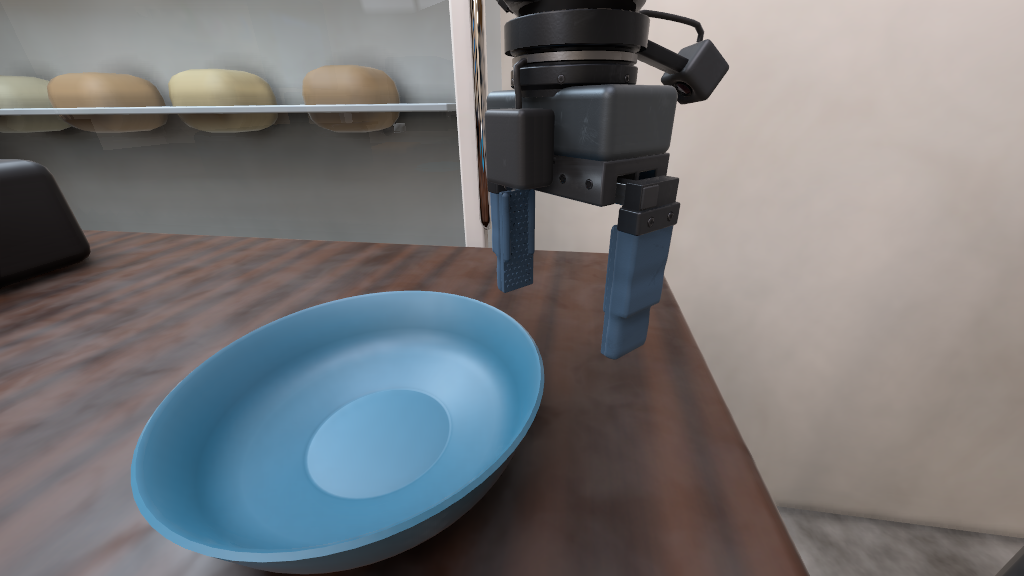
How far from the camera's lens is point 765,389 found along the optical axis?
100.5 centimetres

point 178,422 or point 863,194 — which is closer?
point 178,422

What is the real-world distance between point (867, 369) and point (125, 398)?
1.330 metres

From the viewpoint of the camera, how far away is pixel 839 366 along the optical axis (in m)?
0.944

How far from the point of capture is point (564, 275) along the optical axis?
1.465 feet

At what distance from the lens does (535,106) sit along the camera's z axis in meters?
0.189

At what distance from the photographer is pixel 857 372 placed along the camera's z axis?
3.094 ft

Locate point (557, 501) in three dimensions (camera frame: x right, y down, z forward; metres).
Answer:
(0.023, 0.109, 0.195)

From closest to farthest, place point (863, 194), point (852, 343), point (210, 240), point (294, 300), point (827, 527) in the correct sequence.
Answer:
1. point (294, 300)
2. point (210, 240)
3. point (863, 194)
4. point (852, 343)
5. point (827, 527)

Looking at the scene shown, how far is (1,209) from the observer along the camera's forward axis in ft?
1.375

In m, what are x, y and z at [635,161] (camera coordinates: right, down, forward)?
(0.057, -0.059, 0.176)

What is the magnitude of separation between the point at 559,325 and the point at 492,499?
0.177 m

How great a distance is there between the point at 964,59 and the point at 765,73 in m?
0.313

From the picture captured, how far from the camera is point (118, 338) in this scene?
0.337m

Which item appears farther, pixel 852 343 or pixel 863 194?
pixel 852 343

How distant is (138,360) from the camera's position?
0.307 m

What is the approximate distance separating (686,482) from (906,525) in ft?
5.011

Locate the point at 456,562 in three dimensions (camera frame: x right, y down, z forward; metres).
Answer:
(-0.025, 0.122, 0.170)

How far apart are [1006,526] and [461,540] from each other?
176.9 cm

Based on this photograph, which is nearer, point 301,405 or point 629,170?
point 629,170

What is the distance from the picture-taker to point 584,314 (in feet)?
1.197

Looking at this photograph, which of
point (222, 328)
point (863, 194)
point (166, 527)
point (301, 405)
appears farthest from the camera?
point (863, 194)

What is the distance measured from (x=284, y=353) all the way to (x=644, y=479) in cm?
23.4
